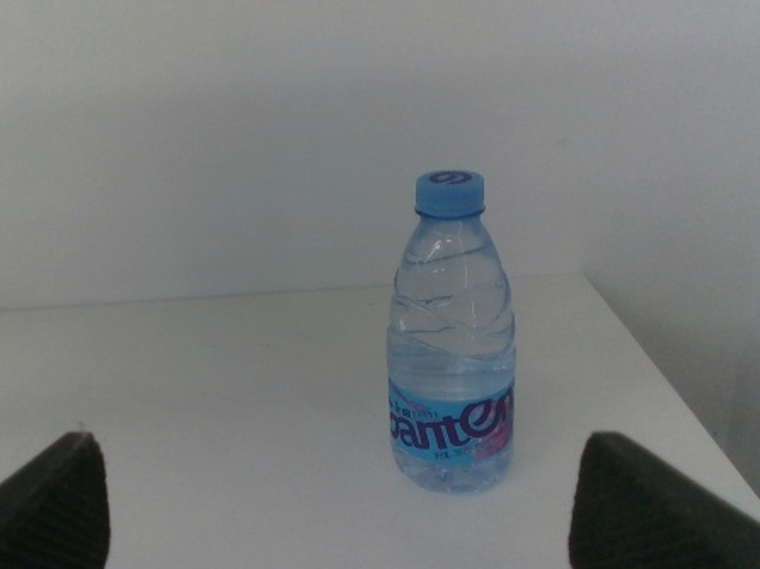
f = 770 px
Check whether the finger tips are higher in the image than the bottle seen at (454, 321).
no
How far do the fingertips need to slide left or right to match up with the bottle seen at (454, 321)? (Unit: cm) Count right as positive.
6.6
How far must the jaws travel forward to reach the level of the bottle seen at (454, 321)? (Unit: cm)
23.9
